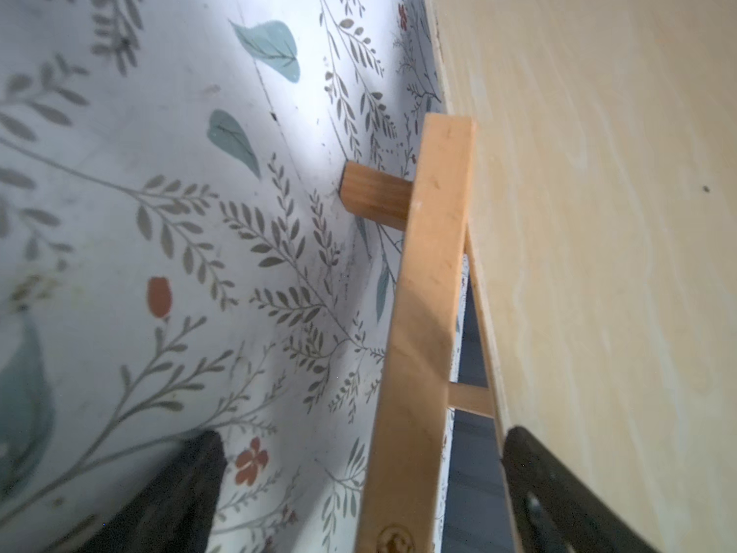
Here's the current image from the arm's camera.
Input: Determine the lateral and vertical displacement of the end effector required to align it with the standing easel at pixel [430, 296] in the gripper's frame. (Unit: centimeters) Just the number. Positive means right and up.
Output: (+2.3, +2.8)
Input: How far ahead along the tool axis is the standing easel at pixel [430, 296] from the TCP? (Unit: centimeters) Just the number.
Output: 3.0
